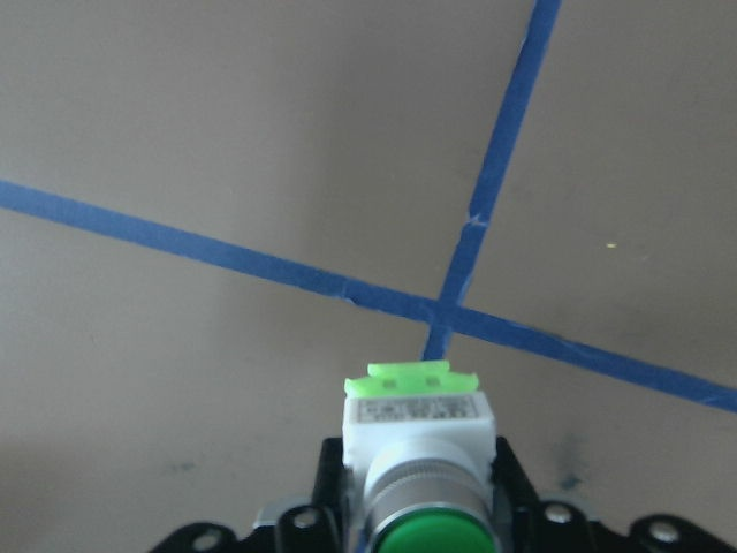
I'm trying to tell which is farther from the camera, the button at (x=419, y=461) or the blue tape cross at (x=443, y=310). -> blue tape cross
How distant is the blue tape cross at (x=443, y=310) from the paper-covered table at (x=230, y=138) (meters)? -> 0.106
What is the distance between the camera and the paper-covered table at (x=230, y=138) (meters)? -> 0.198
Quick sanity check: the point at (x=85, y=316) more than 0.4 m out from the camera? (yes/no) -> No.
